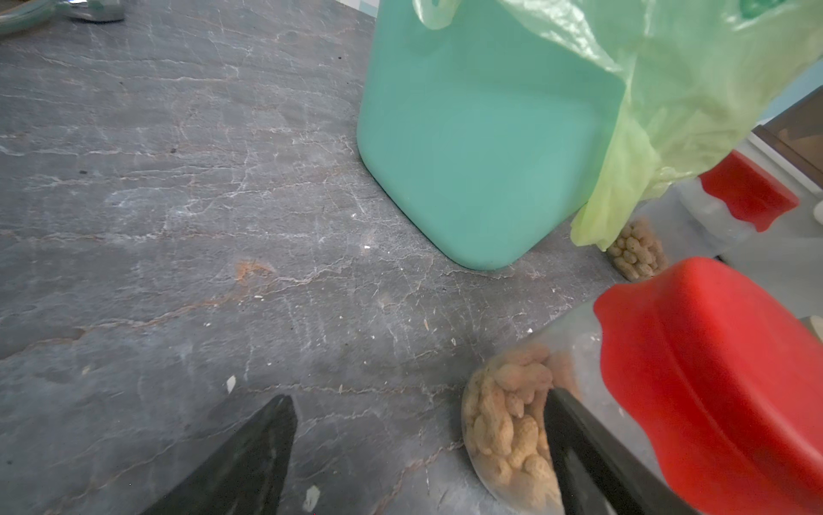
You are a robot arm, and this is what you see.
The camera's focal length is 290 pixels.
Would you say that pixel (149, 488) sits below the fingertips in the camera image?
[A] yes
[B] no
A
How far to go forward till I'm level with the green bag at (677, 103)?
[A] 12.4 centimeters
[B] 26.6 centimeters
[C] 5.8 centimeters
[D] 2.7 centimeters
C
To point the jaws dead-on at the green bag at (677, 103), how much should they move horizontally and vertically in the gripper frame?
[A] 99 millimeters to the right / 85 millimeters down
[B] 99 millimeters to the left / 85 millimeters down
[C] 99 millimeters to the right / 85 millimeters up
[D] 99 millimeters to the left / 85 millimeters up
C
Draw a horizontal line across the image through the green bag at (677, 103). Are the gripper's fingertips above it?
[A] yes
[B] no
B
